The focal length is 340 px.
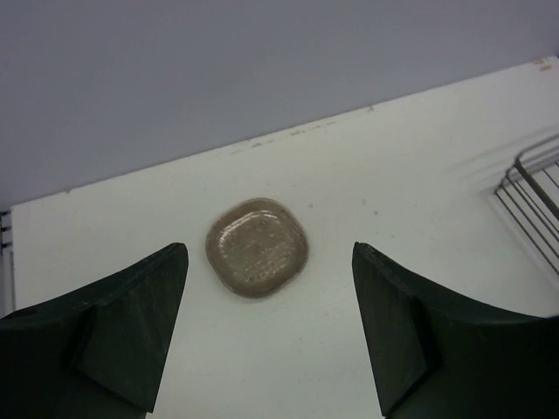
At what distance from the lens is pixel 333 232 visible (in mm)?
544

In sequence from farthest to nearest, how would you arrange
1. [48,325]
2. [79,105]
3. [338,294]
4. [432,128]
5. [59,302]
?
[432,128]
[338,294]
[79,105]
[59,302]
[48,325]

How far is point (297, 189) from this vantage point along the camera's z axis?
0.57 metres

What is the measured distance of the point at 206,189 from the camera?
566 mm

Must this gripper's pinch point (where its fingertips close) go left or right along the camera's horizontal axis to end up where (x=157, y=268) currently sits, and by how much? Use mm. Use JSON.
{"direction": "left", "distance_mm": 36}

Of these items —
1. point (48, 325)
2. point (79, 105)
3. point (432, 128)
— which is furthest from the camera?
point (432, 128)

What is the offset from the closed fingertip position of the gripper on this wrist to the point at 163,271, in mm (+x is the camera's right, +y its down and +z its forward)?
(-36, 4, -28)

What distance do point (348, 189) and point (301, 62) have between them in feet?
0.70

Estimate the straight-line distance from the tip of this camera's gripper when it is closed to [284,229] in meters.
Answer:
0.37

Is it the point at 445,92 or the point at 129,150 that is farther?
the point at 445,92

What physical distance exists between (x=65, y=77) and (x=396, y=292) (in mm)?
450

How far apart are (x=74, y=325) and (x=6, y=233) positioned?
606 millimetres

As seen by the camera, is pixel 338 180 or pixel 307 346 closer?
pixel 307 346

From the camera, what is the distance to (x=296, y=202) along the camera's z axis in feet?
1.85

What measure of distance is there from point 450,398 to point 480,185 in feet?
2.00

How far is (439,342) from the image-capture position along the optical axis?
6.8 centimetres

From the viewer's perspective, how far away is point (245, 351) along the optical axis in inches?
18.53

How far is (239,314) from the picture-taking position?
0.49 meters

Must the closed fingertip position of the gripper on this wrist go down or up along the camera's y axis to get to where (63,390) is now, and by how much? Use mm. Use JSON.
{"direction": "down", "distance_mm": 20}

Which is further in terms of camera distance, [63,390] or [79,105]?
[79,105]

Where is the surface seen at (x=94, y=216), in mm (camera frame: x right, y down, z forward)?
(-300, 5, 543)

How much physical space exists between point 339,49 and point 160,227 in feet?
1.26

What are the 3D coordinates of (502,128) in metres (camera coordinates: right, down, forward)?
(0.414, -0.160, 0.634)

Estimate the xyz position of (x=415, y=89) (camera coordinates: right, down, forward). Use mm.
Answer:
(255, -238, 648)

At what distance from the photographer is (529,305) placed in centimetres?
50.6

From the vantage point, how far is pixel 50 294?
0.49 metres

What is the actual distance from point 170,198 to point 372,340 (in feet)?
1.62
